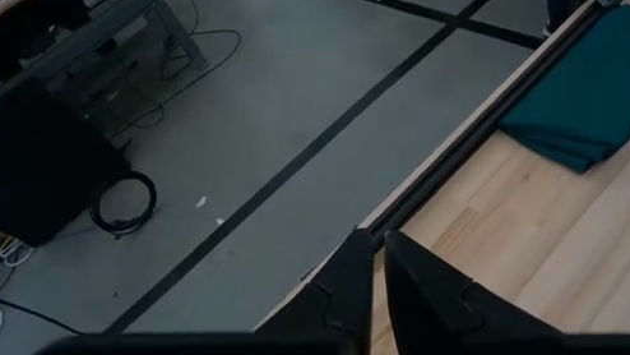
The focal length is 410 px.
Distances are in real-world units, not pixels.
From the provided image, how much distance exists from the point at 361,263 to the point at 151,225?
6.910 ft

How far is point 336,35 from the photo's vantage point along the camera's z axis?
2.486 m

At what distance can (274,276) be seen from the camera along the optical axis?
5.183ft

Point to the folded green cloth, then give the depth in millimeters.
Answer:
[612, 70], 452 millimeters

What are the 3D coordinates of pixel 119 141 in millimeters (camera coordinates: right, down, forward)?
(-1208, -225, 2622)

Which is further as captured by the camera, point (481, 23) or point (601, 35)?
point (481, 23)

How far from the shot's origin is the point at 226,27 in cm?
306.5

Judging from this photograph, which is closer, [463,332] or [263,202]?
[463,332]

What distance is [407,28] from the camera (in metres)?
2.275

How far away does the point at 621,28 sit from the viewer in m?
0.484

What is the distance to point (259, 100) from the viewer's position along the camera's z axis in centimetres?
234.5

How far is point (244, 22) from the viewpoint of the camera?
118.58 inches

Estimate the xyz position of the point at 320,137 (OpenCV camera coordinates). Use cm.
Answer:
(3.0, -19.1, 197.0)

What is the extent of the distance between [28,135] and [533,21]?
8.013 ft

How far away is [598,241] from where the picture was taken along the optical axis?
0.360 metres

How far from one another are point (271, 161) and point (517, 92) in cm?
157.6

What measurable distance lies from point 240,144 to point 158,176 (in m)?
0.483

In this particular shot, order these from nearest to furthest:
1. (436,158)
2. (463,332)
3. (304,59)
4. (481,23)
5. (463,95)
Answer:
(463,332), (436,158), (463,95), (481,23), (304,59)
